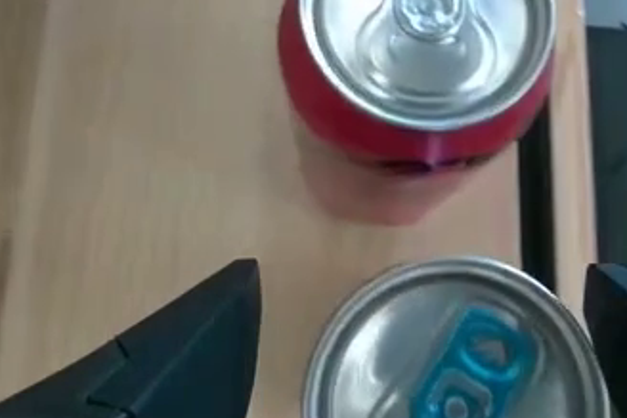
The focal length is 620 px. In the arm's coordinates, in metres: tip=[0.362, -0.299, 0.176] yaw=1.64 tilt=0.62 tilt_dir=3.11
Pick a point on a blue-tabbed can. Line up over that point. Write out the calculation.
Blue-tabbed can: pixel (454, 396)
Spot straight below the gripper: (437, 286)
Error right in the picture ≈ 0.003 m
Error up in the picture ≈ -0.018 m
Picture right, in the arm's axes = (cos(yaw), sin(yaw)) = (cos(1.64), sin(1.64)) = (-0.069, 0.998)
Picture up, in the arm's axes = (-sin(yaw), cos(yaw)) = (-0.998, -0.069)
Move = error right × picture right + error up × picture up = 0.003 × (-0.069, 0.998) + (-0.018) × (-0.998, -0.069) = (0.018, 0.004) m
Target = tip + move = (0.362, -0.299) + (0.018, 0.004) = (0.380, -0.295) m
Length of the move = √(0.018² + 0.004²) = 0.018 m
Lined up already (within 0.02 m)? 0.018 < 0.02, so yes
